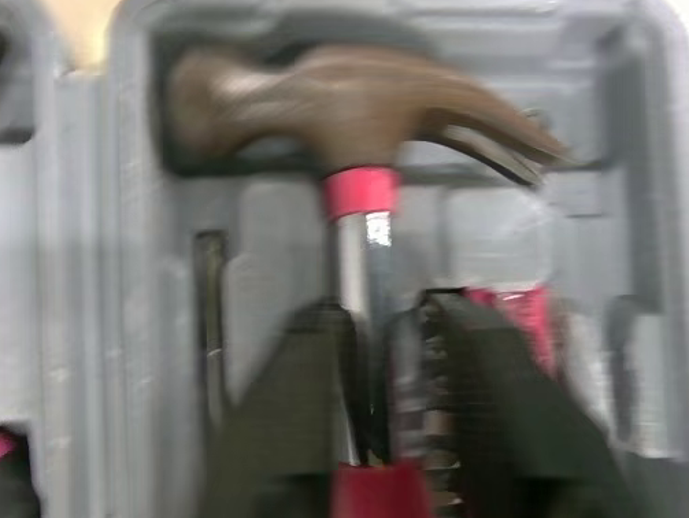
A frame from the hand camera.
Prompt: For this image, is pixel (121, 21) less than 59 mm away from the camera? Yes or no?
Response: No

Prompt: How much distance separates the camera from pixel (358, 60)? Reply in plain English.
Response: Approximately 110 mm.

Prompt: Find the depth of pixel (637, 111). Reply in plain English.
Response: About 122 mm from the camera.

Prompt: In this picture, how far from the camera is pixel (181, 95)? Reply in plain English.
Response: Its depth is about 108 mm.

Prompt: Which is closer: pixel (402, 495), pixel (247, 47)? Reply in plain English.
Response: Pixel (402, 495) is nearer.

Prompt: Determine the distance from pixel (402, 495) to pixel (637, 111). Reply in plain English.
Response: approx 98 mm

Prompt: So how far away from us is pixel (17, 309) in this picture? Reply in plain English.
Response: Roughly 103 mm.

